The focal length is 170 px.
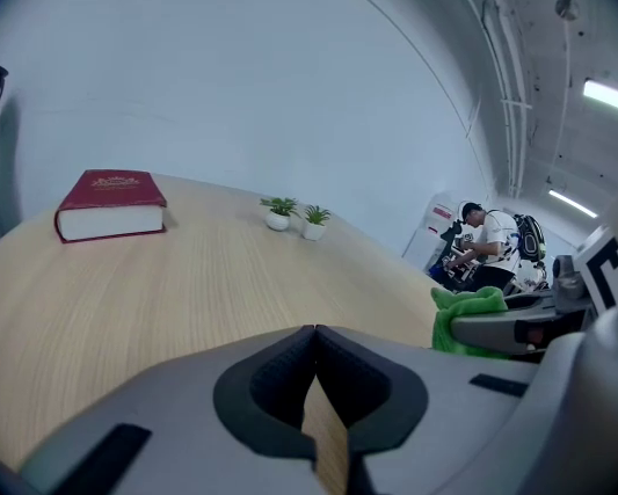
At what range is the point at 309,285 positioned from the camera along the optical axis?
27.7 cm

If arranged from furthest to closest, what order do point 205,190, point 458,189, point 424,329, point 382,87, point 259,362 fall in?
1. point 458,189
2. point 382,87
3. point 205,190
4. point 424,329
5. point 259,362

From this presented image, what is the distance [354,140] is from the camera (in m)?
0.89

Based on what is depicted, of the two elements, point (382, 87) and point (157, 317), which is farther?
point (382, 87)

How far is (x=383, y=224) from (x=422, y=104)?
101.9 centimetres

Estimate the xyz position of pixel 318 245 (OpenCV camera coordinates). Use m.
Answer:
(0.024, -0.006, 0.449)

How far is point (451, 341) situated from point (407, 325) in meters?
0.13

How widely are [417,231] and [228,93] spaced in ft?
6.26

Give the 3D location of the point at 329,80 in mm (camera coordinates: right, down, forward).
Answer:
(104, -843, 668)

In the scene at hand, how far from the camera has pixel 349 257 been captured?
0.44m

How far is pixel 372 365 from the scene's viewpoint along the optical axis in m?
0.06

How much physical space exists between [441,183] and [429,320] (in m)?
1.83

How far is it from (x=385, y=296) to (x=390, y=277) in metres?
0.11

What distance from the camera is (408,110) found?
93.7cm

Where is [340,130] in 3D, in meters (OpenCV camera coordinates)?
(0.169, -0.636, 0.829)

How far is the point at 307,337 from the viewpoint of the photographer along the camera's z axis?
3.86 inches

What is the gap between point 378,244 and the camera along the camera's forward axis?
67.9cm

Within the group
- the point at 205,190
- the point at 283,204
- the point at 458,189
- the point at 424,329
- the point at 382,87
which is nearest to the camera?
the point at 424,329

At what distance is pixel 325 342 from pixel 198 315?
13.9 cm

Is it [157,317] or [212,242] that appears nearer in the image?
[157,317]

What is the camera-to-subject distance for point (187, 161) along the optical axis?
1.996 feet

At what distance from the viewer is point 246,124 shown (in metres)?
0.64

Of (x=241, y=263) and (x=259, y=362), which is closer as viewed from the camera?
(x=259, y=362)
